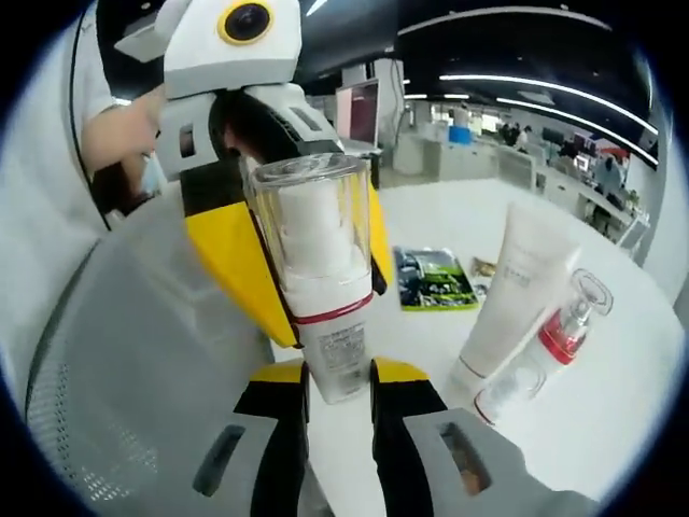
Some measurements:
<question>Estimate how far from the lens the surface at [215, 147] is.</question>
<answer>0.073 metres</answer>
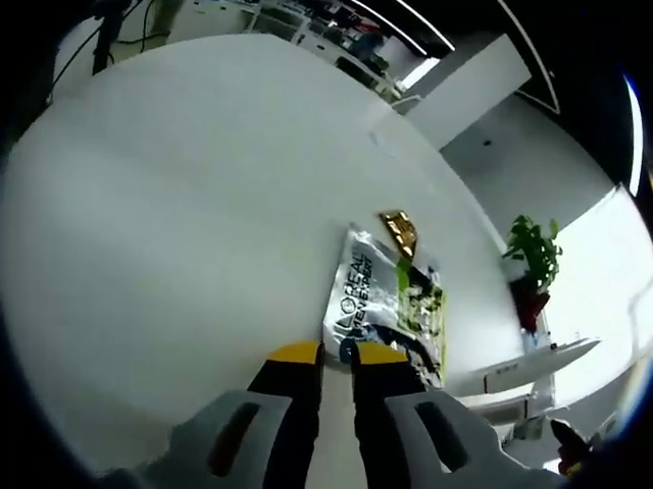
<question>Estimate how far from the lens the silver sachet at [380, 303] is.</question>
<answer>0.166 metres</answer>
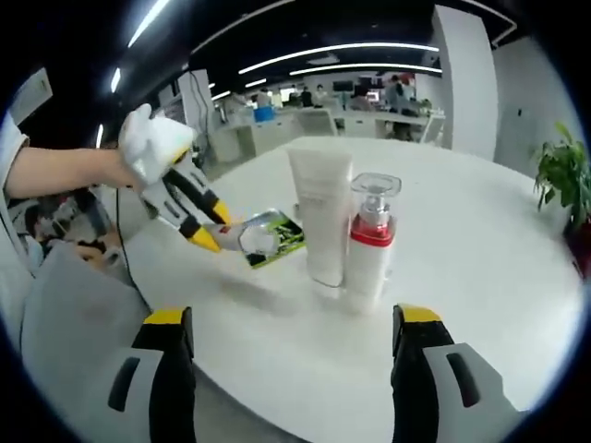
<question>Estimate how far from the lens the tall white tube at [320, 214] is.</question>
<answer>0.177 metres</answer>
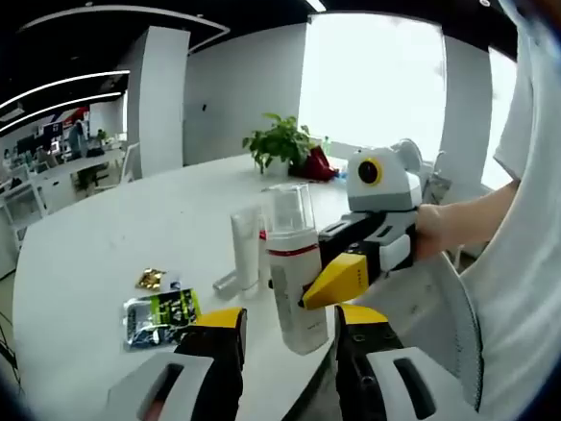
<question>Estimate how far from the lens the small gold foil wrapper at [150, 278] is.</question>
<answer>0.367 metres</answer>
